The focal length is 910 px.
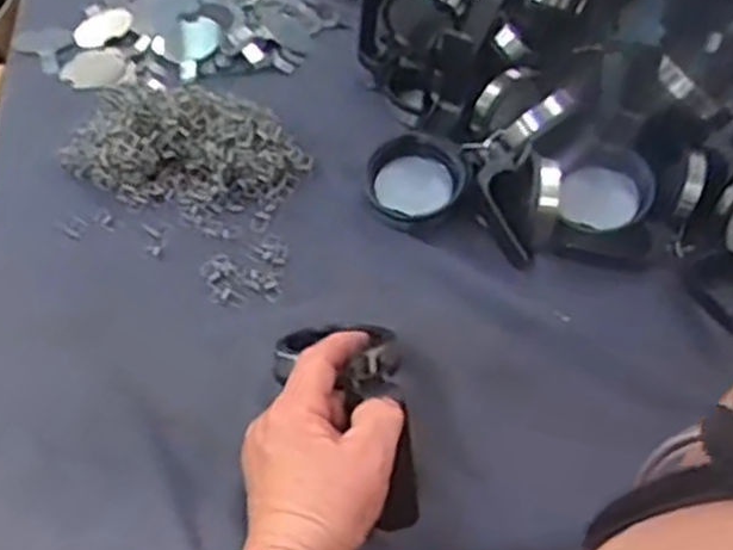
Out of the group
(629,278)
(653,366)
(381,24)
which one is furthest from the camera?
(381,24)

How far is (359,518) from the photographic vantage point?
0.404 meters

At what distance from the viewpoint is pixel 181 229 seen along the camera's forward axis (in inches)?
24.38

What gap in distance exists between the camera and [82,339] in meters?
0.527

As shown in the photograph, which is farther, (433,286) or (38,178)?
(38,178)

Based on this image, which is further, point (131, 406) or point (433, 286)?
point (433, 286)

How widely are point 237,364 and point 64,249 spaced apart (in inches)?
6.25

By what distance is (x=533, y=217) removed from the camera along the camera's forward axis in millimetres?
623

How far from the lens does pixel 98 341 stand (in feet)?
1.734

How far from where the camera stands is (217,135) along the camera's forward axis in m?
0.641

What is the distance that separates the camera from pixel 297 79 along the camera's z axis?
2.625 ft

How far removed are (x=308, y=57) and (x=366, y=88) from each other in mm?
82

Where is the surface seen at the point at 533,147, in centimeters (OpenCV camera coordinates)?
(11.3, -8.6, 61.6)

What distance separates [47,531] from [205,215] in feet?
0.856

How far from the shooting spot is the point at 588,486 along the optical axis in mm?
486

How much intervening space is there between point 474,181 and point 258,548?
32.5 centimetres

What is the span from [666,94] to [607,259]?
125mm

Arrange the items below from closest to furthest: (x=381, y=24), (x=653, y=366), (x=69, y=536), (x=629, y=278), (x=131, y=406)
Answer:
(x=69, y=536), (x=131, y=406), (x=653, y=366), (x=629, y=278), (x=381, y=24)

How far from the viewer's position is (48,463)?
1.533ft

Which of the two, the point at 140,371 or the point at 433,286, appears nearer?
the point at 140,371

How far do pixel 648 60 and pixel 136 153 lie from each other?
0.358 m

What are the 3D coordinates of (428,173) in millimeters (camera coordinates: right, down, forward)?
(44, -72, 651)

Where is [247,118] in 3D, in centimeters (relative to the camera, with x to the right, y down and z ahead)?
(-8.5, -11.1, 64.2)
